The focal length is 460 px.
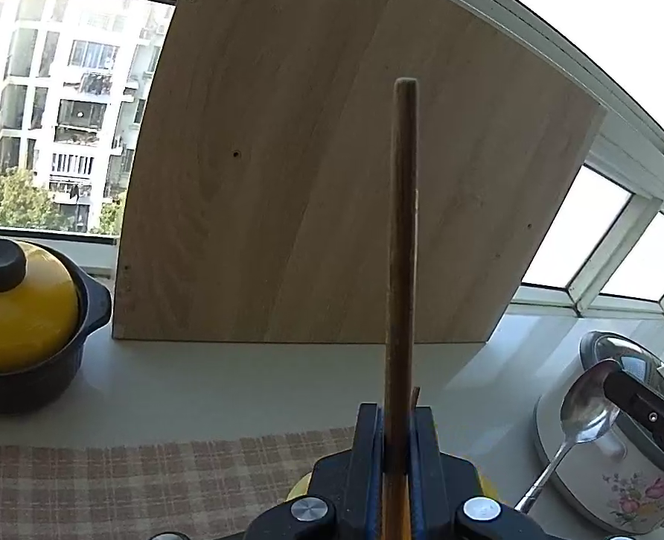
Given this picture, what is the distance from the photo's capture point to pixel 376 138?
1.439 ft

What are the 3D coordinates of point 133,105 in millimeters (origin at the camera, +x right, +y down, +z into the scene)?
(-217, -178, 442)

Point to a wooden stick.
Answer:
[403,249]

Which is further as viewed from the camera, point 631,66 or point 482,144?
point 631,66

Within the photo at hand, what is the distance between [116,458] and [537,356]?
67.6cm

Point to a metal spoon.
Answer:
(584,410)

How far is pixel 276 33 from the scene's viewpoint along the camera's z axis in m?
0.347

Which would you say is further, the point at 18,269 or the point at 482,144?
the point at 482,144

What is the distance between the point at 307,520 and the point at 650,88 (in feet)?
3.138

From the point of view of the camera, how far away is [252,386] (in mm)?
462

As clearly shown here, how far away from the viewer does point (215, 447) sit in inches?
14.94

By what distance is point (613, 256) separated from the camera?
899 mm

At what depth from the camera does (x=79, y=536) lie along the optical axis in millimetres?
261

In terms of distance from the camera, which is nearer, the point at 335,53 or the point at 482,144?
the point at 335,53

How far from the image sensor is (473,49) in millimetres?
421

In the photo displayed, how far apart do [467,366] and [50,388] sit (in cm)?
53.3

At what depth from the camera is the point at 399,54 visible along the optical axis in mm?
397

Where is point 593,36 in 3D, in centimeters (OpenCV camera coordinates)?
(39.9, -38.4, 57.6)

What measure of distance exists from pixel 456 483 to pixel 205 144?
1.170 feet
